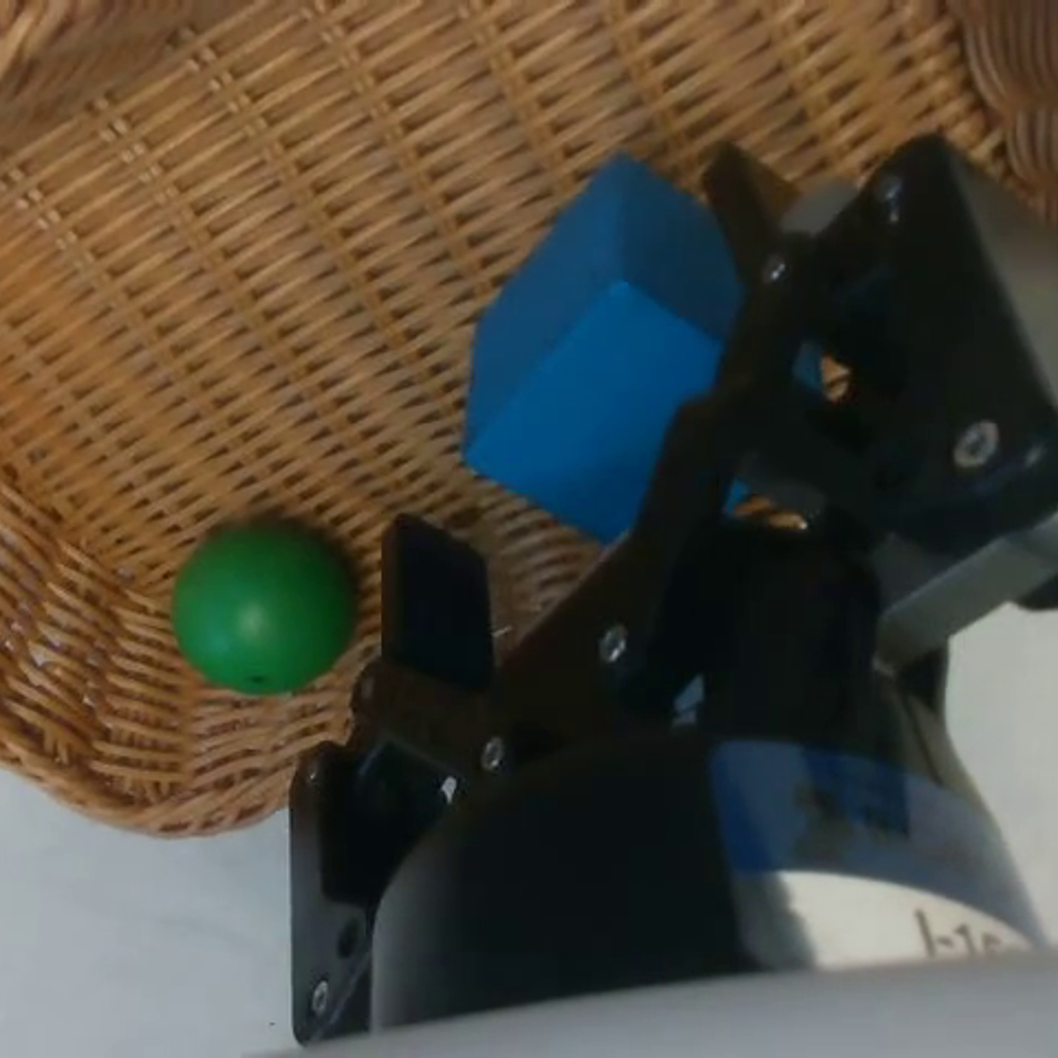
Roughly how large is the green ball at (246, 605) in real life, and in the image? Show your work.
Physical span ≈ 4.5 cm
Edge pixels: (173, 605), (358, 605)
Apparent span = 358 - 173 = 185 px
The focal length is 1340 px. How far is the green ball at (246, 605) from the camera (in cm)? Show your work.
Depth = focal length × physical span / apparent span = 1340 × 4.5 / 185 = 32.6 cm
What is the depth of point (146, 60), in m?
0.269
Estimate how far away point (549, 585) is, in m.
0.313
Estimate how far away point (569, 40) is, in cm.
26.0
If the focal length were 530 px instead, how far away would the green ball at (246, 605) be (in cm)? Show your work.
Depth = focal length × physical span / apparent span = 530 × 4.5 / 185 = 12.9 cm
